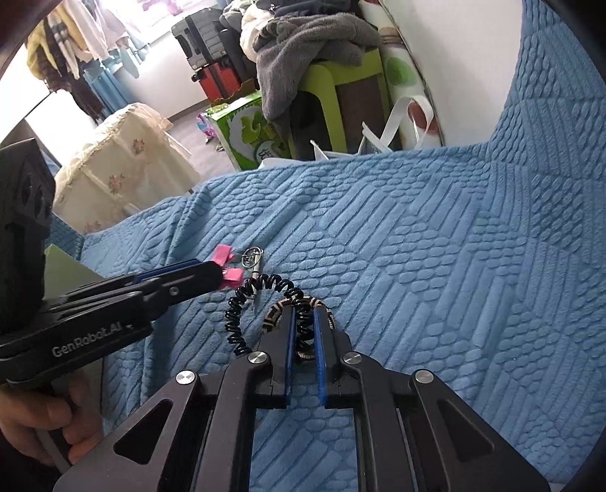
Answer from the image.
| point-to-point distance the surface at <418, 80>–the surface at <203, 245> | 60.7 centimetres |
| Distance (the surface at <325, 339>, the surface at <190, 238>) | 18.6 centimetres |
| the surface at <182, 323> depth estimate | 17.8 centimetres |
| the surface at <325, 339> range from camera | 9.1 centimetres |
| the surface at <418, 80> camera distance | 41.0 centimetres |
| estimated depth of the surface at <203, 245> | 21.6 centimetres |
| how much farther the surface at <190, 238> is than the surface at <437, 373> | 10.0 centimetres |
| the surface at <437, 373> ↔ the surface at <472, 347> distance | 3.2 centimetres |
